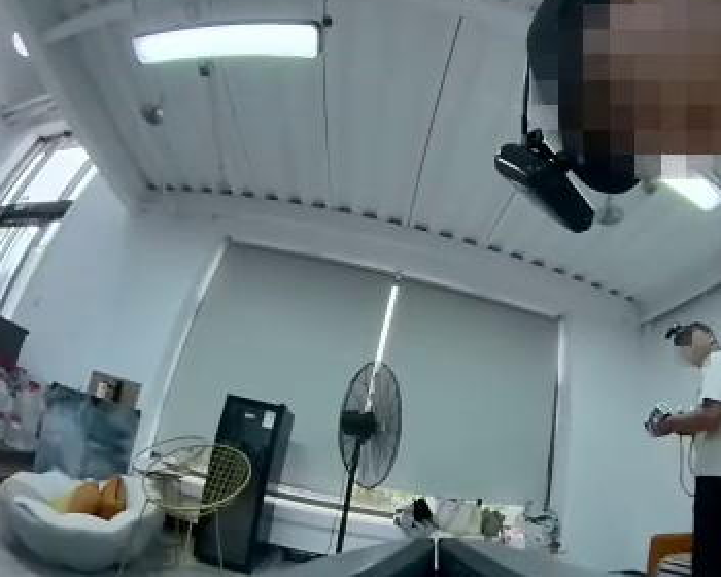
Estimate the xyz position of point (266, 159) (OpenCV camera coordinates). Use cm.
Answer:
(-79.1, -108.8, 268.8)

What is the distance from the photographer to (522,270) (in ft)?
9.016

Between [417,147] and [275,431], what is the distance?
211.5 cm

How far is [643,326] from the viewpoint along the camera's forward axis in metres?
2.576

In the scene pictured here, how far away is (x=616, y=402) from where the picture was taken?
217.0 centimetres

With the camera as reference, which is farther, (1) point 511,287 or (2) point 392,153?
(1) point 511,287

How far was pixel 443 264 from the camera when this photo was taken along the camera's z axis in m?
2.914

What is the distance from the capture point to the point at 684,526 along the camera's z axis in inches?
44.19

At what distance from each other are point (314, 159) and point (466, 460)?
2738mm

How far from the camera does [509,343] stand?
8.797ft

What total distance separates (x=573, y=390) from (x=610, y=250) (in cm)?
133.9

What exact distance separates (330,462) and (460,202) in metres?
2.337

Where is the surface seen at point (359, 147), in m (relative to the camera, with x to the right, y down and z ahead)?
(-0.031, -1.052, 2.368)

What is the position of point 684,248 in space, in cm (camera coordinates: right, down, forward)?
(267.7, -57.2, 184.5)

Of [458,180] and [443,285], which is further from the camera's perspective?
[443,285]

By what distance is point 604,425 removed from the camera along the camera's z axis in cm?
206.4

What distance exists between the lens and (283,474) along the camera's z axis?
2.128 m

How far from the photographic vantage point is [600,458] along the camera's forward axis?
1907mm

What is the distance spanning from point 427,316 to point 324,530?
6.534ft

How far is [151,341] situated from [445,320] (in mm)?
2602

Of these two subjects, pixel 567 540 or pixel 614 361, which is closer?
pixel 567 540
